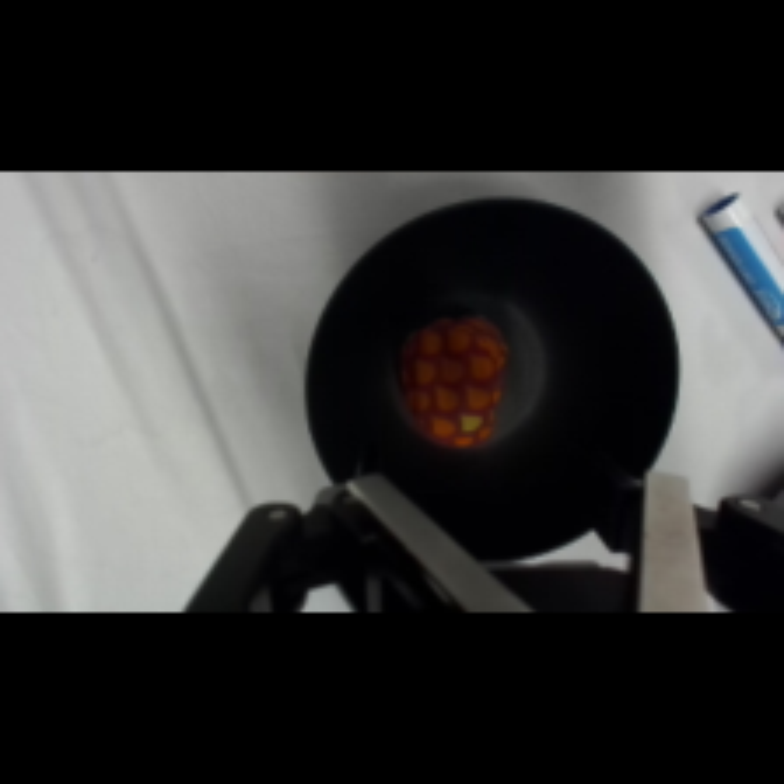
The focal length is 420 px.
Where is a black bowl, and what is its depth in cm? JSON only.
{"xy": [589, 400], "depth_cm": 23.8}
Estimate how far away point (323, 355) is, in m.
0.20
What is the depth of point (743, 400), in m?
0.26
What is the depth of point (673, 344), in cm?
19.1
